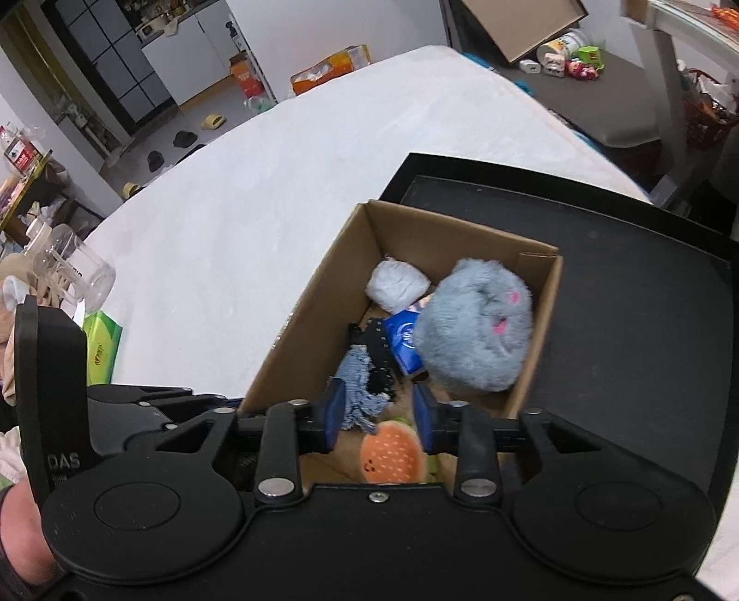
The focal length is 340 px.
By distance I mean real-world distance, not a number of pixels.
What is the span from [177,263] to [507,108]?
1.785 feet

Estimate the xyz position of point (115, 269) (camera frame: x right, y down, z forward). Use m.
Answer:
(-0.508, -0.069, 0.516)

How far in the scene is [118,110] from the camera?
209.7 centimetres

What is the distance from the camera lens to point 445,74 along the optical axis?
510 millimetres

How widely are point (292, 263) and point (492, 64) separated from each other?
58.2 centimetres

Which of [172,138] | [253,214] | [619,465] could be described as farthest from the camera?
[172,138]

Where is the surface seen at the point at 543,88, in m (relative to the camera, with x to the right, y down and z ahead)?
(0.304, -0.402, 0.490)

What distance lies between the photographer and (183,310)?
0.40m

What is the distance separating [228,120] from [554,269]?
6.764ft

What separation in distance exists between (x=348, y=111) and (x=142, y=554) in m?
0.61

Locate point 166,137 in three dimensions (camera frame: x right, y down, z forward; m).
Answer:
(-1.553, -1.223, 1.927)

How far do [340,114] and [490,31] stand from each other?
36.1cm

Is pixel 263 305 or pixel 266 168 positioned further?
pixel 266 168

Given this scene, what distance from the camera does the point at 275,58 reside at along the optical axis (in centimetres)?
118.2

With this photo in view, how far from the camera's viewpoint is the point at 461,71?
50.1 cm

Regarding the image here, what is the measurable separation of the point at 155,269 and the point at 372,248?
399 millimetres

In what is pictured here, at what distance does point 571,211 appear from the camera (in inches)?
12.42

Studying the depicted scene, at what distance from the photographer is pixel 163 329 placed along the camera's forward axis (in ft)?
1.28

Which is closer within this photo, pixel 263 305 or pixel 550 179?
pixel 550 179

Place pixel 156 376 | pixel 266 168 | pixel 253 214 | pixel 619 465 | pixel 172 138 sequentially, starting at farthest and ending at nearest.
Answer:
pixel 172 138
pixel 266 168
pixel 253 214
pixel 156 376
pixel 619 465

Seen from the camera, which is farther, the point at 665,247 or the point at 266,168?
the point at 266,168

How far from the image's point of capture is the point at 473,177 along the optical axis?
35.9 cm

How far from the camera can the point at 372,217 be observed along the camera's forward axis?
264 millimetres
